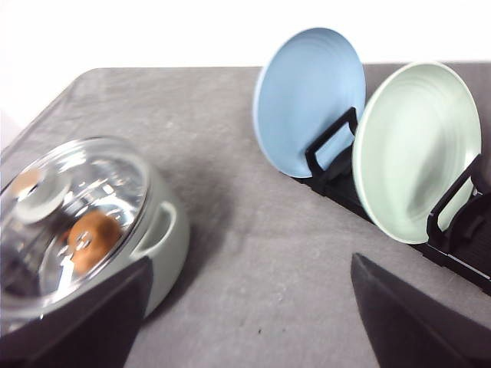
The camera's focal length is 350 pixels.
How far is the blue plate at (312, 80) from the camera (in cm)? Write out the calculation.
True span ≈ 19.4 cm
Edges: (262, 151), (351, 46)
Span in pixels = √((351 − 262)² + (151 − 46)²) = 138 px
Depth = focal length × true span / span in pixels = 350 × 19.4 / 138 = 49.2 cm
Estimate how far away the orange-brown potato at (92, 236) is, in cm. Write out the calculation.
True span ≈ 7.3 cm
Edges: (72, 257), (112, 217)
Span in pixels = √((112 − 72)² + (257 − 217)²) = 57 px
Depth = focal length × true span / span in pixels = 350 × 7.3 / 57 = 44.8 cm
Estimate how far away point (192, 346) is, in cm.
42.0
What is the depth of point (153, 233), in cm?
40.2
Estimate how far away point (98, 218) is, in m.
0.47
